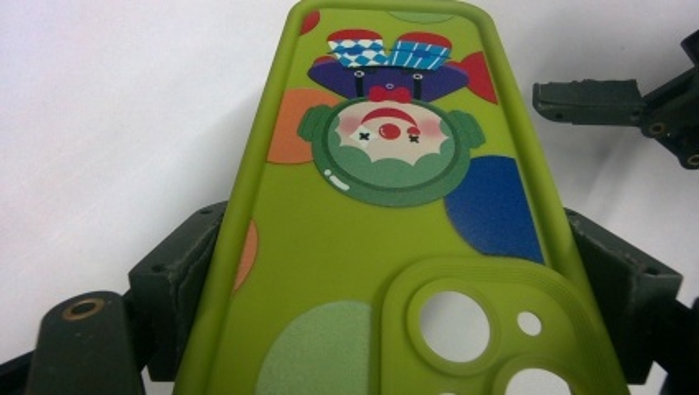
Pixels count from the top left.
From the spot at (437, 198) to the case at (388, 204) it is 0.010 m.
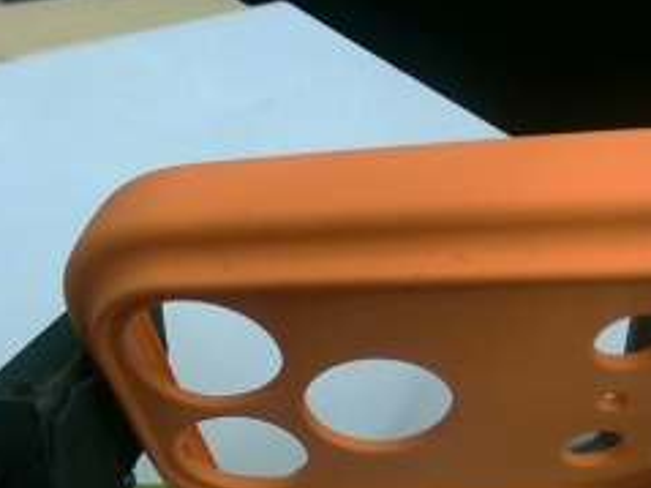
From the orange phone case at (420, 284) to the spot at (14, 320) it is 0.216 m.
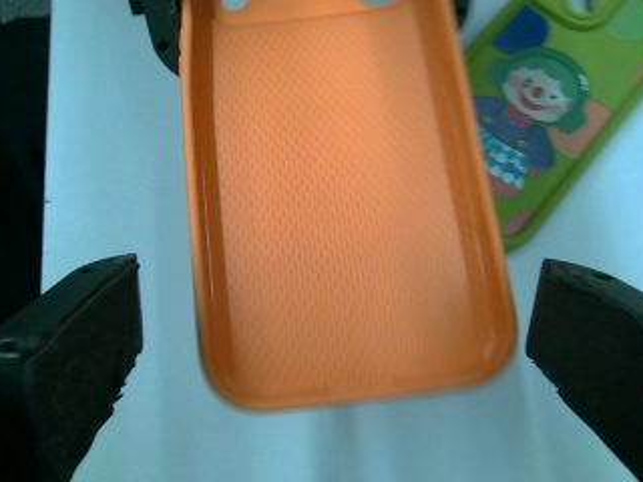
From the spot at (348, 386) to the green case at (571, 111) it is 0.169 m.
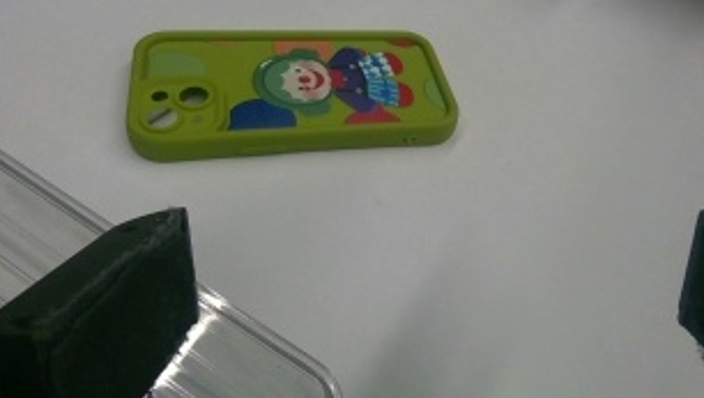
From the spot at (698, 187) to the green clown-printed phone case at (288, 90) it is 0.216 m.
